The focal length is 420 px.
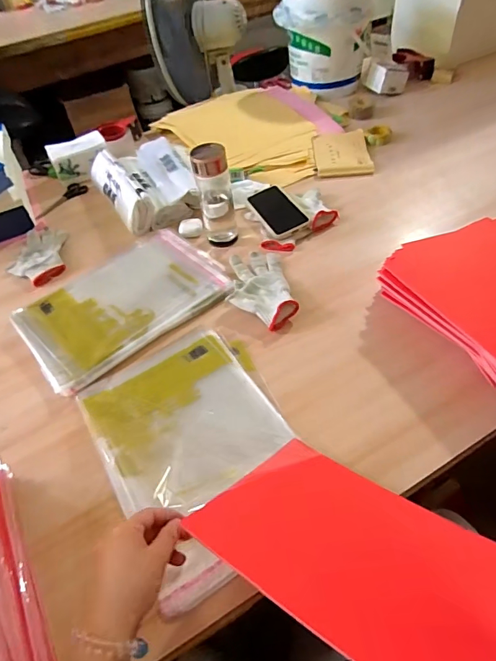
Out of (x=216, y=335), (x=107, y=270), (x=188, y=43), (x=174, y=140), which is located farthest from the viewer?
(x=188, y=43)

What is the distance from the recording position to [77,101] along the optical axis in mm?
2301

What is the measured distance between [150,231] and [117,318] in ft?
0.846

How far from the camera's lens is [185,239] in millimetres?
861

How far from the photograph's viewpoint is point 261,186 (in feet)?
3.150

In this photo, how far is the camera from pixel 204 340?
0.690m

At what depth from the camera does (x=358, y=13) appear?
113.5 centimetres

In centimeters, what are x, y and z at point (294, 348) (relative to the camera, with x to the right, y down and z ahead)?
(7.3, 2.8, 66.8)

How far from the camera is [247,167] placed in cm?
103.6

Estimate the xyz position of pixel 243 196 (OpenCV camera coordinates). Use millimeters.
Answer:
(-9, -298, 937)

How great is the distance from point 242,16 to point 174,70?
26.3cm

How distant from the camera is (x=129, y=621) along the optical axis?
33.1 centimetres

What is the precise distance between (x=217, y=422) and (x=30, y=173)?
0.969 m

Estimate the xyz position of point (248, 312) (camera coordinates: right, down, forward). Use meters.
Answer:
(0.002, -0.030, 0.704)

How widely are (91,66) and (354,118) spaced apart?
5.642 ft

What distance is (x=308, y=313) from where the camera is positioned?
2.338 feet

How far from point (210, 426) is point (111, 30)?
235.3cm

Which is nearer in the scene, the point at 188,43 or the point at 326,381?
the point at 326,381

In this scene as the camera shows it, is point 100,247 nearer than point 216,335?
No

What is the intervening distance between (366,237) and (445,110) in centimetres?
60.4

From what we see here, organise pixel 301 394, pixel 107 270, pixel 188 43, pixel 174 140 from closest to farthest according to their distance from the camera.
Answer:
pixel 301 394, pixel 107 270, pixel 174 140, pixel 188 43

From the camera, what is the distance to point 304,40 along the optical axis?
3.898 feet
